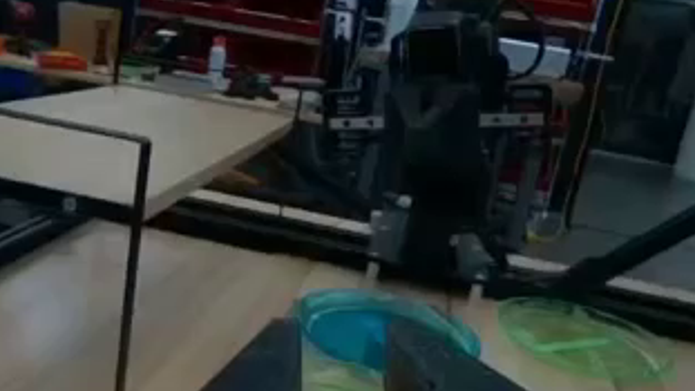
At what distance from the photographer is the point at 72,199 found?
1.168 feet

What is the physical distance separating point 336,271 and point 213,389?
675 mm

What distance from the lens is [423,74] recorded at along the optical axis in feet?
2.030

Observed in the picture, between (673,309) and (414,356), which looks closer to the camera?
(414,356)

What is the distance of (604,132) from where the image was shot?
4352 millimetres

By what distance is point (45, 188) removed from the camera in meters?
0.357

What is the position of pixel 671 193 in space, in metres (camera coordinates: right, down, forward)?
(1.746, -0.007, 4.073)

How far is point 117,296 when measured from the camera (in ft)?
1.933

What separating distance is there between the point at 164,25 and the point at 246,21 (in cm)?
40.4

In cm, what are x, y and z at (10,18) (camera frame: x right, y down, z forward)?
(-160.6, -84.0, 335.3)

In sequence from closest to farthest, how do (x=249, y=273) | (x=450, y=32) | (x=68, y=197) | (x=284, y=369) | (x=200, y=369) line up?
1. (x=284, y=369)
2. (x=68, y=197)
3. (x=200, y=369)
4. (x=450, y=32)
5. (x=249, y=273)

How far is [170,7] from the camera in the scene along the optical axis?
349.1 centimetres

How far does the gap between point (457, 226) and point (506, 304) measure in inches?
3.63

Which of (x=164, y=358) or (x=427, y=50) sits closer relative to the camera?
(x=164, y=358)

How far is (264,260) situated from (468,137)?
0.850 ft

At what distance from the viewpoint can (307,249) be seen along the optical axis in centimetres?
77.9

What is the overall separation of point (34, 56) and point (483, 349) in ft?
9.484

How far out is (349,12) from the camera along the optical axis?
9.648 feet

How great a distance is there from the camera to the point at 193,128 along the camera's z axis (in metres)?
0.597

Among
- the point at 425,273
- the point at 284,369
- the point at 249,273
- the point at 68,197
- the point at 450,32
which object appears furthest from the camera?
the point at 425,273

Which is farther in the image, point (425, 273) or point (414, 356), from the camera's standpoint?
point (425, 273)

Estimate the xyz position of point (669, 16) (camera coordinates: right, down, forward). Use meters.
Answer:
(1.798, -1.001, 4.271)

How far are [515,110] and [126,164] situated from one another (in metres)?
0.326
